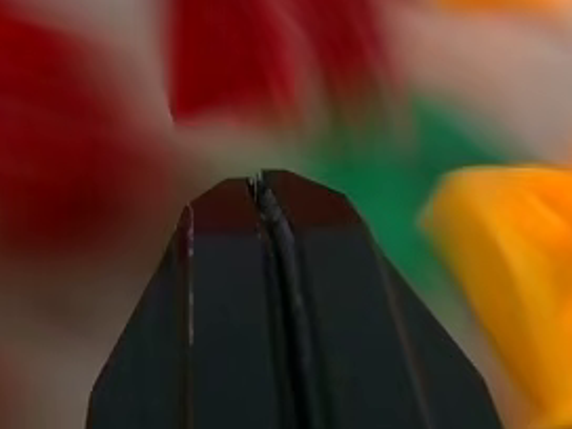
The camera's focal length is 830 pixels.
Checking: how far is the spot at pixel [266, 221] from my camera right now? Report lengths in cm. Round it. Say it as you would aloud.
Eight centimetres
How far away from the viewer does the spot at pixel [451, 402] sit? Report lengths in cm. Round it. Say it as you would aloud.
Six centimetres
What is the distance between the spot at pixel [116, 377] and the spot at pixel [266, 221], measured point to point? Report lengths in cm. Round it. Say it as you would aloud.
Two centimetres
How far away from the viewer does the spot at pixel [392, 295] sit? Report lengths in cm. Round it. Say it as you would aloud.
Seven centimetres
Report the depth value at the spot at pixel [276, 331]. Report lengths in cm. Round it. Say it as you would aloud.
Seven centimetres
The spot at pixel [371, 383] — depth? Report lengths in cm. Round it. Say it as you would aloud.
Six centimetres
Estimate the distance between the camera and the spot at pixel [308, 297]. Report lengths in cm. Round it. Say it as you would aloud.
Seven centimetres
